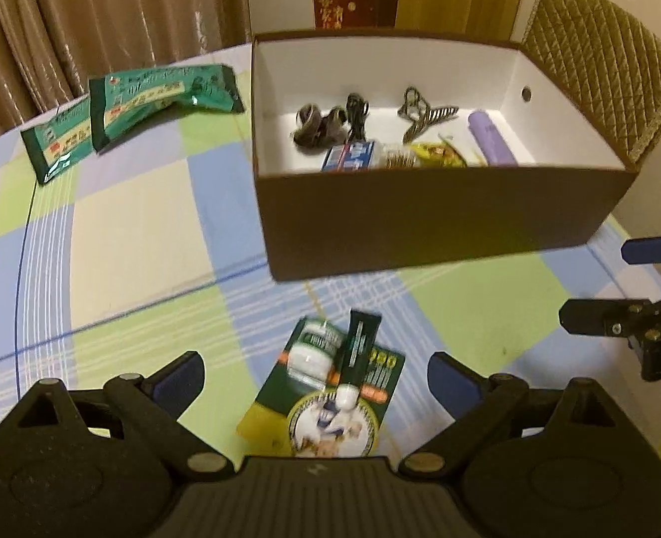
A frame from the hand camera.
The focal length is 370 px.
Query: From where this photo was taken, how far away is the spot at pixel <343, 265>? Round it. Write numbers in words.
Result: Twenty-eight centimetres.
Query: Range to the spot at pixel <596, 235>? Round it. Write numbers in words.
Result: Thirty-three centimetres.
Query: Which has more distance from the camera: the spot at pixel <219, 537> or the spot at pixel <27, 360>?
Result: The spot at pixel <27, 360>.
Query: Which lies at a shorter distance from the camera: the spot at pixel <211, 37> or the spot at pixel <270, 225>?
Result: The spot at pixel <270, 225>.
